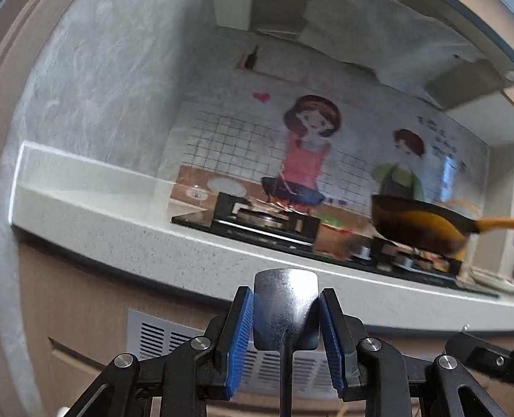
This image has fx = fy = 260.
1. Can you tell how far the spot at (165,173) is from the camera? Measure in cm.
82.4
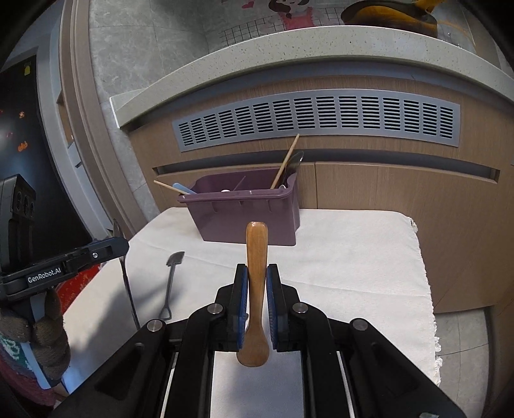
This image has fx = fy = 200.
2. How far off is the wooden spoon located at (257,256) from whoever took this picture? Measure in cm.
11.2
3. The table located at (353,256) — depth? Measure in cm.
26.2
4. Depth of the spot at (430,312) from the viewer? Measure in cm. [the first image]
26.0
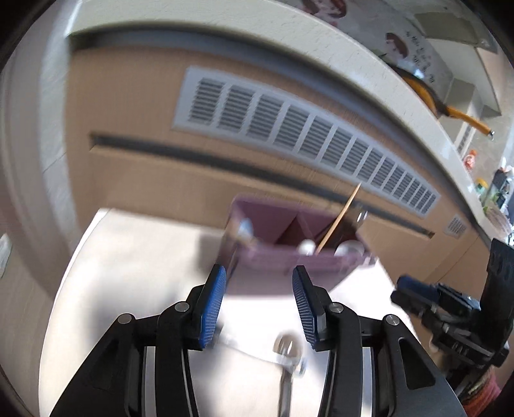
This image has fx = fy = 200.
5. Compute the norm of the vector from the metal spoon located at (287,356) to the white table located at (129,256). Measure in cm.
23.5
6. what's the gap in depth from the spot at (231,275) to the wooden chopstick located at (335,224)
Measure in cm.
7.3
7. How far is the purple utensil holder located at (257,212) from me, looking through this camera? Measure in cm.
24.2
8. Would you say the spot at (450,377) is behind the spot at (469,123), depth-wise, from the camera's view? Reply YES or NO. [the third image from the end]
NO.
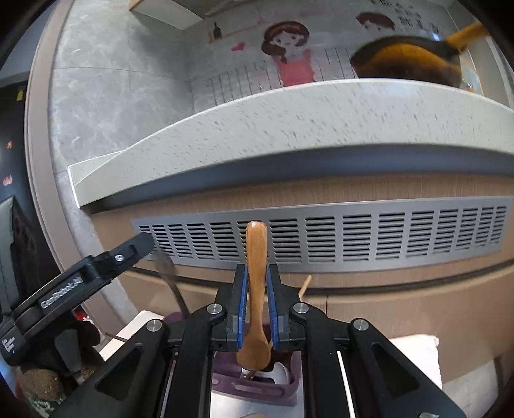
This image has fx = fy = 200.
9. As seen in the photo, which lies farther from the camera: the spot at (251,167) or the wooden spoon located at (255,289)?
spot at (251,167)
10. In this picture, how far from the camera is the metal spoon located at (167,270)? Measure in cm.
30.1
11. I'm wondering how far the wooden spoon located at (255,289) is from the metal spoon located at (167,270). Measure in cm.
24.2
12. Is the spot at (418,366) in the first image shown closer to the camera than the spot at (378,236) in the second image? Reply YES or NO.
YES.
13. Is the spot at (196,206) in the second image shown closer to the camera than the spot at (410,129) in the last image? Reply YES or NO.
NO.
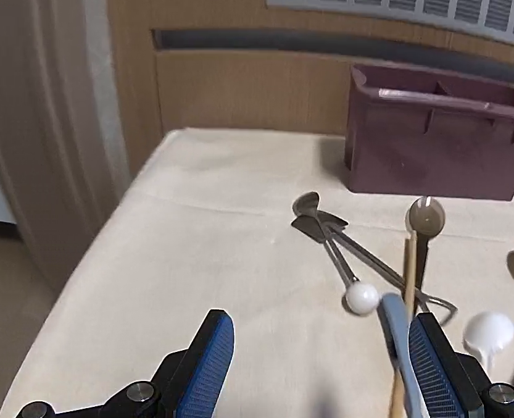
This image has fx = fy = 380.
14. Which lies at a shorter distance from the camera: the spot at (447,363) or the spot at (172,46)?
spot at (447,363)
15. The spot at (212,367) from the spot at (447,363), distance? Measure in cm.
6.2
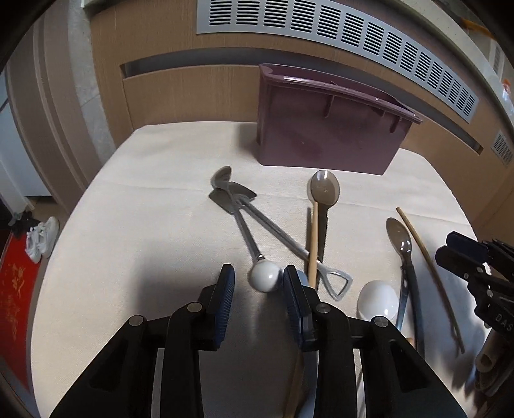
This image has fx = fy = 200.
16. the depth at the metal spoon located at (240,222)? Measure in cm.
16.8
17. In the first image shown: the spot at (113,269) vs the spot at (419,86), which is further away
spot at (419,86)
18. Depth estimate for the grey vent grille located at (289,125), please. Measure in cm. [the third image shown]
23.3
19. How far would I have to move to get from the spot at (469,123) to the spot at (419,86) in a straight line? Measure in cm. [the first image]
33.8
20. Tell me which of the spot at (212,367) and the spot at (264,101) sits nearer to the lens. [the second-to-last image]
spot at (212,367)
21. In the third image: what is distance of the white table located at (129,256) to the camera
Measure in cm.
21.4
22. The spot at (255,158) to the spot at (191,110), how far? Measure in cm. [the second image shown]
17.5
